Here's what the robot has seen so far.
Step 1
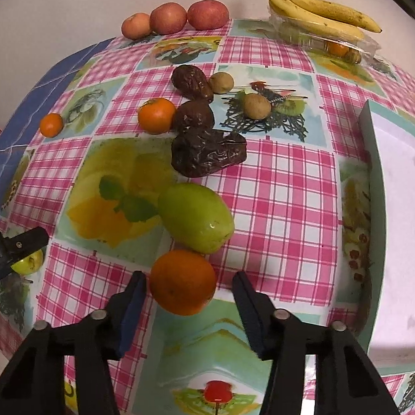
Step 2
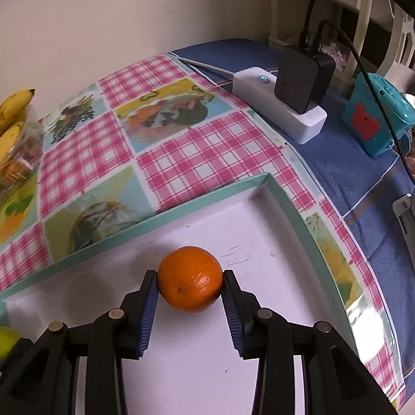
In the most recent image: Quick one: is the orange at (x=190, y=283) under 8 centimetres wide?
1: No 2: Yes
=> 2
